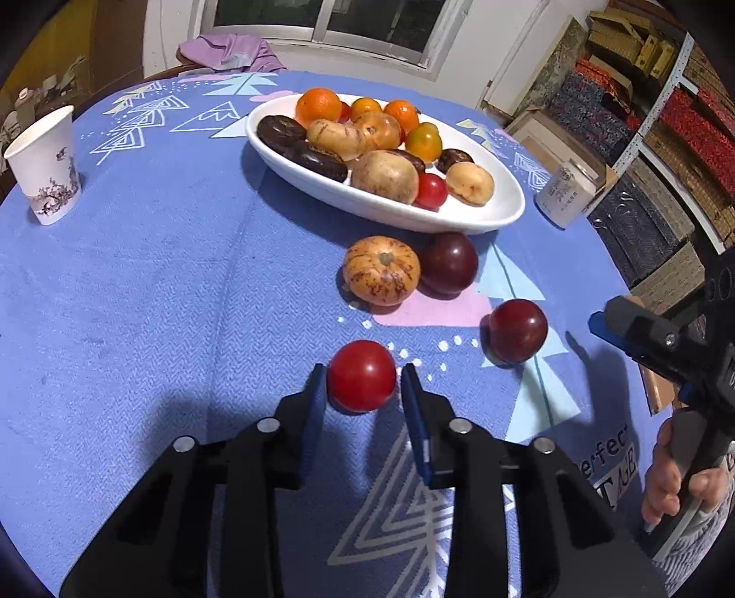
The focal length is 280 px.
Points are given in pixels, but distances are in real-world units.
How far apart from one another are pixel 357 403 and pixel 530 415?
0.391 feet

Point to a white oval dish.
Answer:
(501, 214)

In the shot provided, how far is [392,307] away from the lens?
162mm

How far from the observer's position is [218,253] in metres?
0.148

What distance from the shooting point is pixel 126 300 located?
0.115m

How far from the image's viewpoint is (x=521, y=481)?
0.060 metres

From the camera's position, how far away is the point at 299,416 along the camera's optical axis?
84mm

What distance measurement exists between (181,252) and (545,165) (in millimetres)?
1430

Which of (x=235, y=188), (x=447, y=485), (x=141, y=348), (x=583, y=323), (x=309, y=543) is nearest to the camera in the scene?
(x=447, y=485)

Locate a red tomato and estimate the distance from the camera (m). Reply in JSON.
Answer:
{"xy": [362, 375], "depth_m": 0.108}

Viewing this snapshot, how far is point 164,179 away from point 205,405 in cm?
18.1

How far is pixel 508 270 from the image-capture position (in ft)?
0.712

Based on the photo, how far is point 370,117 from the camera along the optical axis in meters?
0.202

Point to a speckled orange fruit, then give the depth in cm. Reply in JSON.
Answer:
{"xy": [381, 270], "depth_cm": 13.8}

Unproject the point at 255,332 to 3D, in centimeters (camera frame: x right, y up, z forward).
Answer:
(-5.3, -1.4, 13.1)

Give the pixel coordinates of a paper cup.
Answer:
[46,166]

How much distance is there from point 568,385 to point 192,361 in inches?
9.77

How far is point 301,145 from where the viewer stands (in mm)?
160

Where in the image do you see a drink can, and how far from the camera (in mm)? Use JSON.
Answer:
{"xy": [568, 193], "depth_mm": 275}

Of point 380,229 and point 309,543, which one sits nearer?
point 309,543

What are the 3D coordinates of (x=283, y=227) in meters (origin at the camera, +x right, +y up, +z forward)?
(-0.051, 0.049, 0.171)

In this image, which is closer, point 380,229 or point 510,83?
point 380,229

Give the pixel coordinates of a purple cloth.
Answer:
(230, 51)
